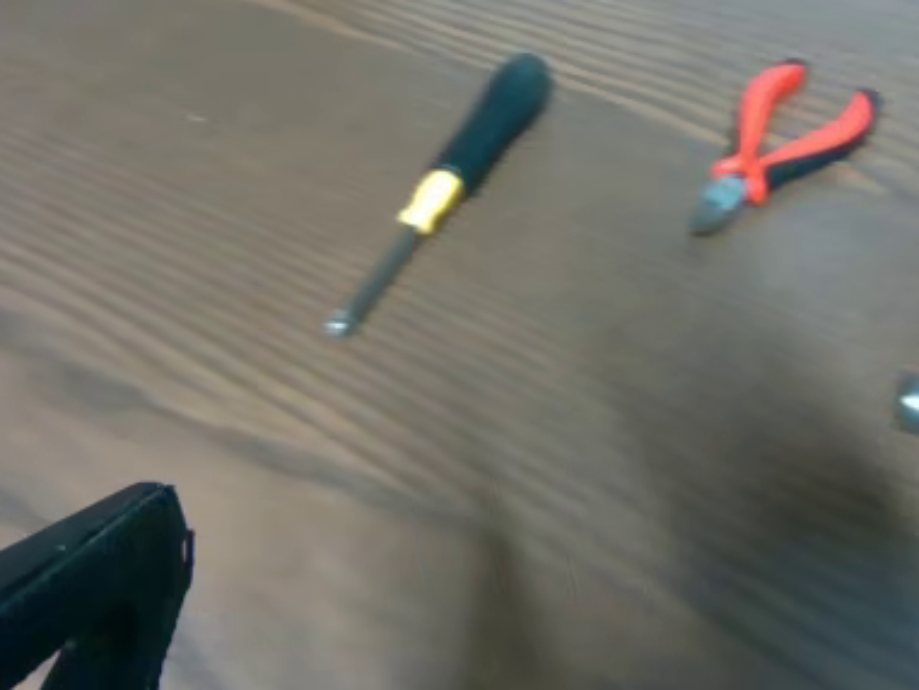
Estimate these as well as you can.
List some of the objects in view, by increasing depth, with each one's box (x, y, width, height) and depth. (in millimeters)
red pliers: [690, 60, 190, 174]; 300 mm
black plastic part: [765, 89, 118, 102]; 300 mm
black yellow screwdriver: [326, 53, 224, 285]; 321 mm
black plastic part: [434, 53, 118, 142]; 321 mm

